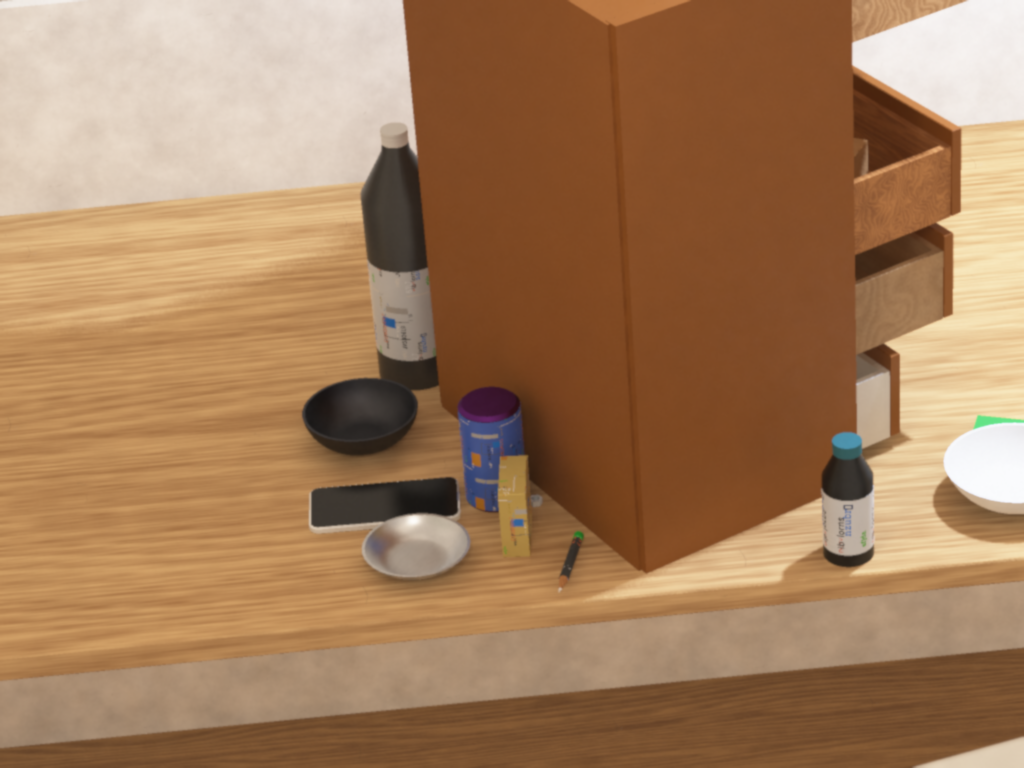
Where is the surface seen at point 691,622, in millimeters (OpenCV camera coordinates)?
(249, 331, 4440)

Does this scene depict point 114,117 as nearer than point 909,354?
No

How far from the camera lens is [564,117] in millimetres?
3093

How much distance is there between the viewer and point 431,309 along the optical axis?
140.31 inches

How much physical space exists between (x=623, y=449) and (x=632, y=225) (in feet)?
0.883

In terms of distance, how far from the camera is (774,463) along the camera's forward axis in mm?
3320

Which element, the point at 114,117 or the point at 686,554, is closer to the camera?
the point at 686,554

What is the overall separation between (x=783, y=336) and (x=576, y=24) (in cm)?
43.2

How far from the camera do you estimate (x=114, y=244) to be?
12.930 ft

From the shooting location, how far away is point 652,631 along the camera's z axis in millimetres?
4443

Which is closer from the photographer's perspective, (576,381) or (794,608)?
(576,381)

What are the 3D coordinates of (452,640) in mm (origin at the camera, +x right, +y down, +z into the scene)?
(-82, 355, 4427)

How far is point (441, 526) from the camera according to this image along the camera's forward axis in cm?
336.0

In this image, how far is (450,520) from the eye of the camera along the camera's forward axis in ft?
11.011

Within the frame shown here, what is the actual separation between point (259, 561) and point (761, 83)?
0.745 m

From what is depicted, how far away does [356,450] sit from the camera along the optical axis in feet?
11.389

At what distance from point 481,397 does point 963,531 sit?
521mm

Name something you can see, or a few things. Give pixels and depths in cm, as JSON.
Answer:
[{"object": "bowl", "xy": [416, 546], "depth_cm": 335.0}, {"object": "pencil", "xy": [570, 559], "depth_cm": 330.1}]
